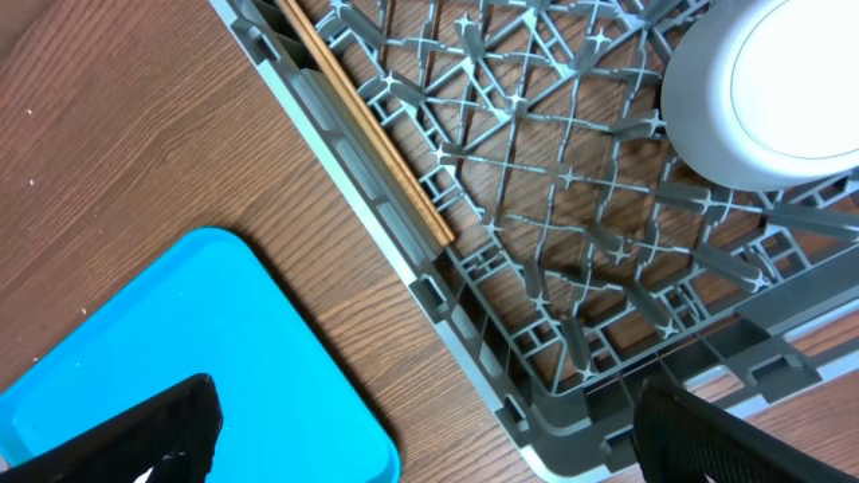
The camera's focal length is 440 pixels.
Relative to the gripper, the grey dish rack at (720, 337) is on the right.
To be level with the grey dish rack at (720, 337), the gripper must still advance 17.9 cm.
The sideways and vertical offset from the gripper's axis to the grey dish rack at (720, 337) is 20.7 cm to the right and 11.9 cm down.
